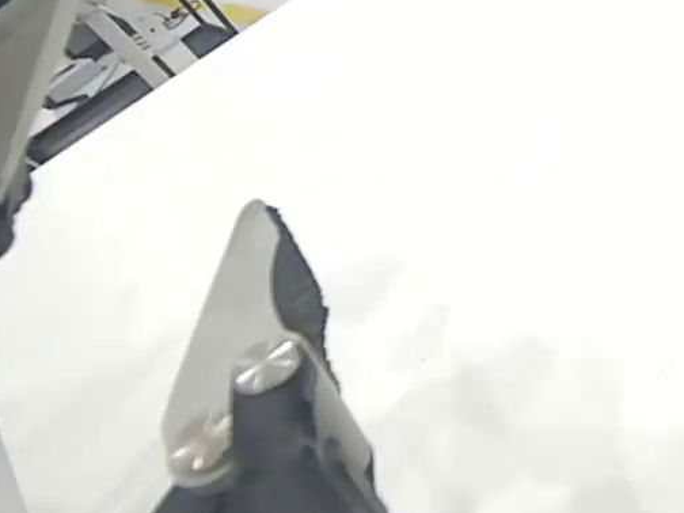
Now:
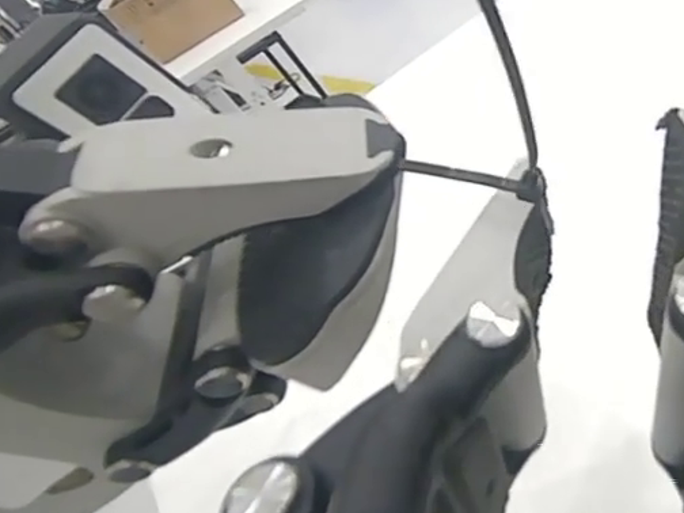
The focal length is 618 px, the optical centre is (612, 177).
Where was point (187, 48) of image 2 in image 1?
out of view
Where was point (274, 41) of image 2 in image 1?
out of view
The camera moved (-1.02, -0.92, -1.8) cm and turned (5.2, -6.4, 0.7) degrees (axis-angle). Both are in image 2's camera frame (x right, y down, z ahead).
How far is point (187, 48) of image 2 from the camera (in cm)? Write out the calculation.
Same point in image 1: out of view, so can't triangulate
Depth by eye ≈ 142.9 cm
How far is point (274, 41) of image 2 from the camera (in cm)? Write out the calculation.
Same point in image 1: out of view, so can't triangulate
Depth by eye ≈ 219.4 cm
